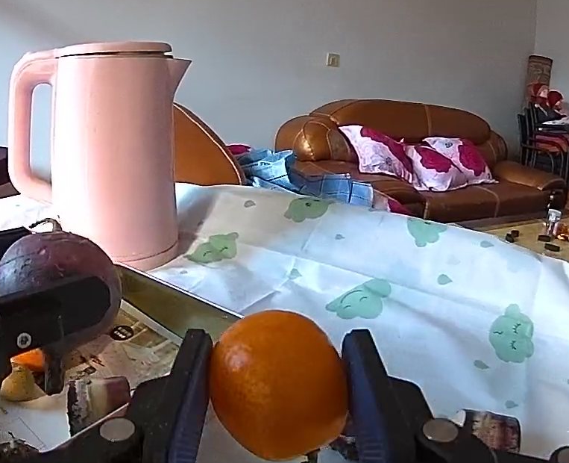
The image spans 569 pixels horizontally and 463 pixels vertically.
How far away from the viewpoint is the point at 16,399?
0.244 m

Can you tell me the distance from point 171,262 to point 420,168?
7.863 feet

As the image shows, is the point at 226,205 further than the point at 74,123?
Yes

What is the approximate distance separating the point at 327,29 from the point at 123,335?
295.6 centimetres

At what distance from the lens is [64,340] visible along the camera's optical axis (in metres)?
0.146

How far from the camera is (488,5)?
11.582 feet

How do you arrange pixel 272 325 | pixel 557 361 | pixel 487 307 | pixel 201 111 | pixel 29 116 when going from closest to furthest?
1. pixel 272 325
2. pixel 557 361
3. pixel 487 307
4. pixel 29 116
5. pixel 201 111

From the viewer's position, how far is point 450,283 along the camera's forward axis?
0.420 metres

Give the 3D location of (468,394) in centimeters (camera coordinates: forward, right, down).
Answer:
(29.5, 13.2, 11.7)

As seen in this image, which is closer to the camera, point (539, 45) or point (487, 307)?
point (487, 307)

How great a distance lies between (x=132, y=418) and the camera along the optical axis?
0.082 m

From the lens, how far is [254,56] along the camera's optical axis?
2706 mm

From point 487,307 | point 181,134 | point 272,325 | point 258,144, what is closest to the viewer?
point 272,325

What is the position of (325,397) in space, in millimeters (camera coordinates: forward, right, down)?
(104, 10, 39)

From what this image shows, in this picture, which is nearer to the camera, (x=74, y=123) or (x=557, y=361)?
(x=557, y=361)

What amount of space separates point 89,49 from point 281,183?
1124 millimetres

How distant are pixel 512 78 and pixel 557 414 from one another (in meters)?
4.487

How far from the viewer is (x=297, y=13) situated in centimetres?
274.1

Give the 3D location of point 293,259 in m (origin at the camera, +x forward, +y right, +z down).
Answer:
(0.476, 0.009, 0.029)

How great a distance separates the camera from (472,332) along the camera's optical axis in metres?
0.379

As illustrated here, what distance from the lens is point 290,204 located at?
0.526m

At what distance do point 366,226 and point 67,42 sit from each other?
2.335 m

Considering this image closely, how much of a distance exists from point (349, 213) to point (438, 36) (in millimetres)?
3461
